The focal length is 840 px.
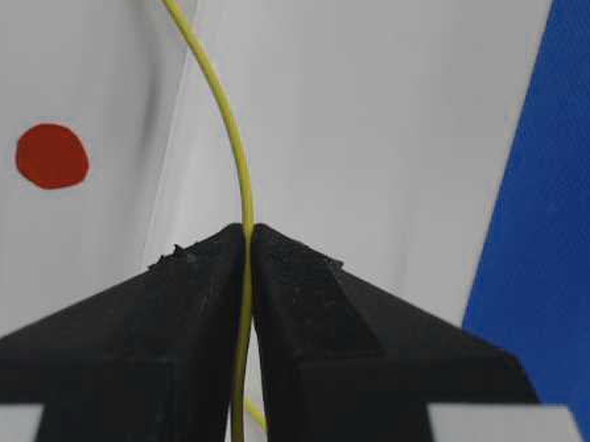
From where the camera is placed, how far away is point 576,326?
24.3 cm

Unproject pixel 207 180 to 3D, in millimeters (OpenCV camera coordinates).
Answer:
(-23, -11, 221)

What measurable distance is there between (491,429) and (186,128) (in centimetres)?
15.6

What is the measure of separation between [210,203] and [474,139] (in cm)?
7.3

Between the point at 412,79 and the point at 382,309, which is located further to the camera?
the point at 412,79

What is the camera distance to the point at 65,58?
0.189 metres

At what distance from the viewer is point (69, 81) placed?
190 mm

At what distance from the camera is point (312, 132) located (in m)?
0.223

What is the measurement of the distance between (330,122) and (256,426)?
88 millimetres

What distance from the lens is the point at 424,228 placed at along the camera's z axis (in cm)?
23.3

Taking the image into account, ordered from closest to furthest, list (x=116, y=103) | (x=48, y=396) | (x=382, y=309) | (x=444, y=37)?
(x=48, y=396)
(x=382, y=309)
(x=116, y=103)
(x=444, y=37)

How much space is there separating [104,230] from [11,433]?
0.443 feet

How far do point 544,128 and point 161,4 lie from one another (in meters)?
0.108

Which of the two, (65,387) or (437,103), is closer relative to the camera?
(65,387)

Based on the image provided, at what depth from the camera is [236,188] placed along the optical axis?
22.3 centimetres

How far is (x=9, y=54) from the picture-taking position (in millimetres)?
188

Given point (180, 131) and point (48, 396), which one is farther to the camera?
point (180, 131)

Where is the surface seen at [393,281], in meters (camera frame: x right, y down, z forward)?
(0.027, 0.017, 0.234)

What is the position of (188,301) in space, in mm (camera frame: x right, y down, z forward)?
(-13, 10, 101)

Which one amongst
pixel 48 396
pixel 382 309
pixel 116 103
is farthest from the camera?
pixel 116 103

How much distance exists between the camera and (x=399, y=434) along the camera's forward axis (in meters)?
0.070

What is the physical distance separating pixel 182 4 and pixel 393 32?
5.9 centimetres

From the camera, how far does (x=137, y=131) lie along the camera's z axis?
0.639 feet
